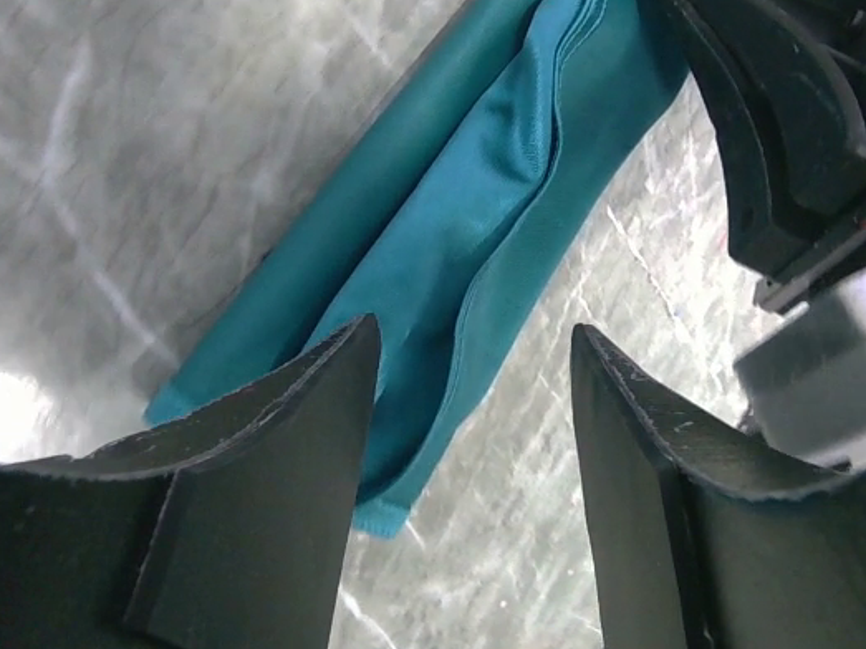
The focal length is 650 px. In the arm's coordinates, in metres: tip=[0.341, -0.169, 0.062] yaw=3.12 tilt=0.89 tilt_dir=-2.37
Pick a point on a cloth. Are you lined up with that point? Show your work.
Cloth: pixel (441, 230)
Going straight down, the gripper lands at: (407, 303)
Gap right in the picture: about 0.012 m
Gap up in the picture: about 0.017 m
Picture right, in the arm's axes = (cos(yaw), sin(yaw)) = (cos(3.12), sin(3.12)) = (-1.000, 0.022)
Picture up, in the arm's axes = (-sin(yaw), cos(yaw)) = (-0.022, -1.000)
Move = gap right * picture right + gap up * picture up = 0.012 * (-1.000, 0.022) + 0.017 * (-0.022, -1.000) = (-0.012, -0.017) m
Goal = tip + move = (0.341, -0.169) + (-0.012, -0.017) = (0.329, -0.186) m
Length of the move = sqrt((-0.012)^2 + (-0.017)^2) = 0.021 m
Lined up (within 0.02 m)? 0.021 >= 0.02, so no
